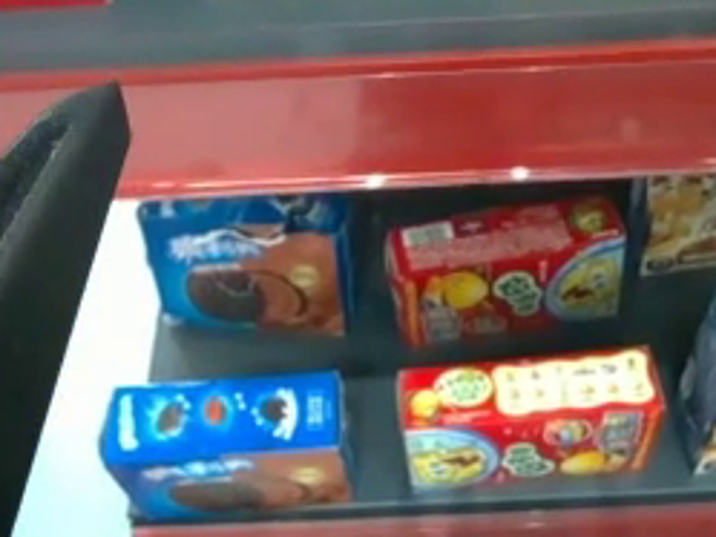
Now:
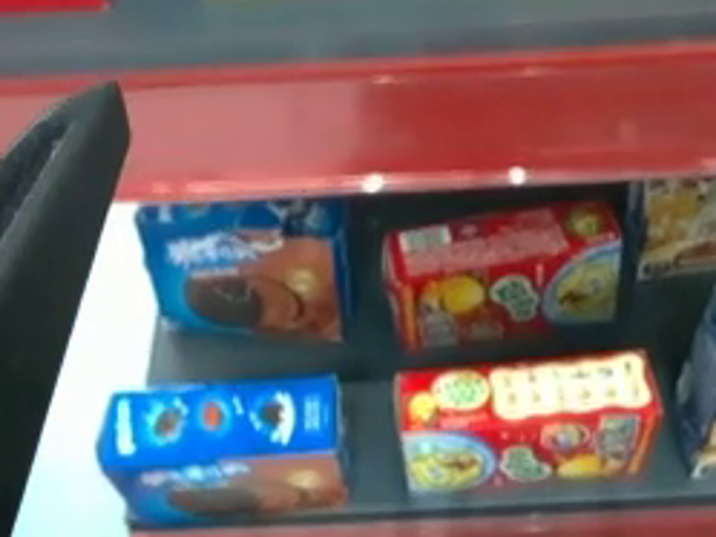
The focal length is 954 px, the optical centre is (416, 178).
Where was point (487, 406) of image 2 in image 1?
[490, 402]
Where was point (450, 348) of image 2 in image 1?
[452, 343]
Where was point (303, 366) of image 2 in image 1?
[305, 361]
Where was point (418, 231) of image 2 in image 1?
[420, 226]
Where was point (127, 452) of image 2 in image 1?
[130, 447]
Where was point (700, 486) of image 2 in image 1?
[702, 483]
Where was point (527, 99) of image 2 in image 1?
[533, 95]
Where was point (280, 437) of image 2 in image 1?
[282, 433]
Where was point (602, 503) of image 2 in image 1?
[604, 500]
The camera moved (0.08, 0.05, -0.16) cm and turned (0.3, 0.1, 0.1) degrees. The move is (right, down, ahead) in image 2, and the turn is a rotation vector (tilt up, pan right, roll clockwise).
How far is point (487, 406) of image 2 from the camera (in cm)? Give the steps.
In image 1: (490, 402)
Lens distortion: small
Corrected for the turn = (490, 402) rotated by (-0.3, -0.1, -0.1) degrees = (489, 407)
Disparity in x = 489 - 487 = 2 px, too small to triangulate
Depth ≈ 50.6 cm
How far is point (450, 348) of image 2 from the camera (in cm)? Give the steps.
In image 1: (452, 343)
Lens distortion: small
Corrected for the turn = (452, 343) rotated by (-0.3, -0.1, -0.1) degrees = (451, 348)
Disparity in x = 451 - 450 = 1 px, too small to triangulate
Depth ≈ 58.6 cm
